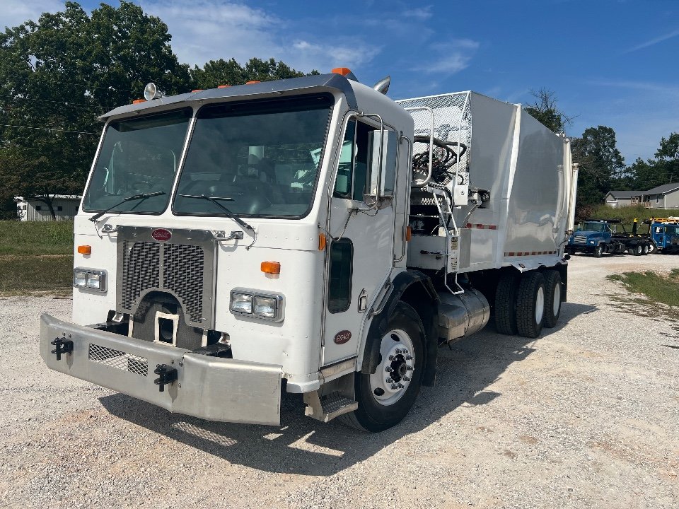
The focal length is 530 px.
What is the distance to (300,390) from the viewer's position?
348 cm

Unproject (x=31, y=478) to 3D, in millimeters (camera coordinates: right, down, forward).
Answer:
(-2033, 1478, 3525)

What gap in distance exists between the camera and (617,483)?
383 cm

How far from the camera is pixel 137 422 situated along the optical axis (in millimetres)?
4535

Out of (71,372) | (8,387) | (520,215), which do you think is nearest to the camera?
(71,372)

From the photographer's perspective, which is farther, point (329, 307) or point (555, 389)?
point (555, 389)

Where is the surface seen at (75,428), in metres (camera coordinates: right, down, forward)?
(-2.15, 1.42, 4.34)

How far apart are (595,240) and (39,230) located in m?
28.8

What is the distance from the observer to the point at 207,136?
4078mm

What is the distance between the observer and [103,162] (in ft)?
15.5

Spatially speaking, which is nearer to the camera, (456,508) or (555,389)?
(456,508)

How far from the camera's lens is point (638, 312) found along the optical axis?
37.8ft

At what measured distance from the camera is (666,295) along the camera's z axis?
14.3m

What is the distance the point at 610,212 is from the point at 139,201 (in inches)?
2487

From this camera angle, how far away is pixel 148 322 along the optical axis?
4.15 m

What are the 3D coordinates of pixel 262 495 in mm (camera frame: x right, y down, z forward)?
(-505, 1570, 3480)

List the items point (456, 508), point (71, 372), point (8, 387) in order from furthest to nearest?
point (8, 387) > point (71, 372) > point (456, 508)

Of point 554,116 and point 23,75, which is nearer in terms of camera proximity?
point 23,75

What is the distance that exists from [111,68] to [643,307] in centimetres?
3442

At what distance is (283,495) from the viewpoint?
3.49 m

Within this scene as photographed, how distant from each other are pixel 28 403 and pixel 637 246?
35071mm

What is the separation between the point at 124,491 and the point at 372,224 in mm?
2511

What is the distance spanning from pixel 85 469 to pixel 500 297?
19.9 ft
